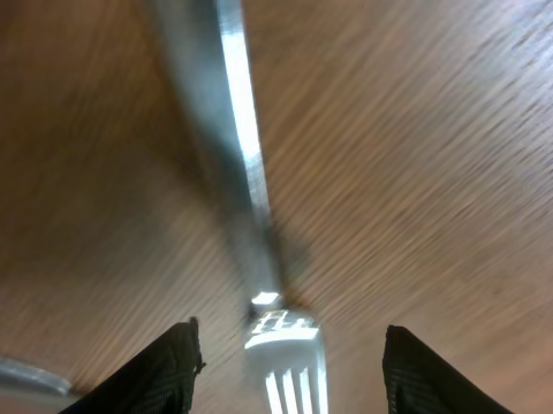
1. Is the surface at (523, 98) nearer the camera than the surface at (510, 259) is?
yes
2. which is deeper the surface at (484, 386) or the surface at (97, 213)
the surface at (484, 386)
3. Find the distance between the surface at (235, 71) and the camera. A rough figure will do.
0.08 metres
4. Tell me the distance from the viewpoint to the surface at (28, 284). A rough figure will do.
0.12 metres
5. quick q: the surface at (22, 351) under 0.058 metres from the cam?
no
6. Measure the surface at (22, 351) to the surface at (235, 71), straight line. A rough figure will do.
0.13 metres
